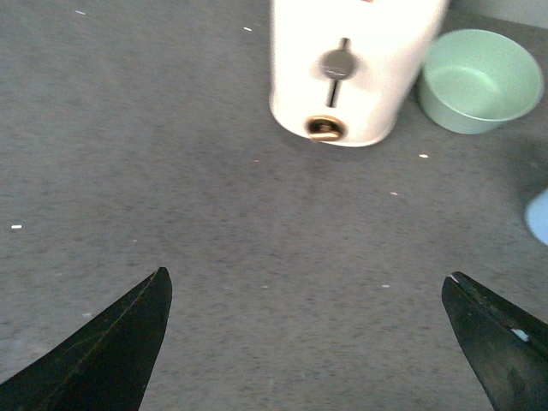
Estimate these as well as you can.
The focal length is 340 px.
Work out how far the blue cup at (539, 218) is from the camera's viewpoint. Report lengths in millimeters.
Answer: Approx. 322 mm.
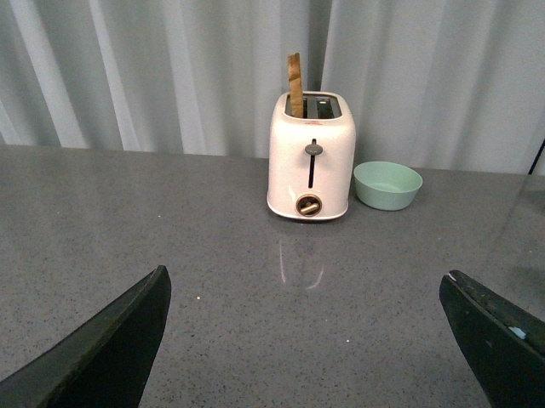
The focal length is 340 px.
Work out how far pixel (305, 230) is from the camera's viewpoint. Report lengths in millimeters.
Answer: Approx. 542 mm.
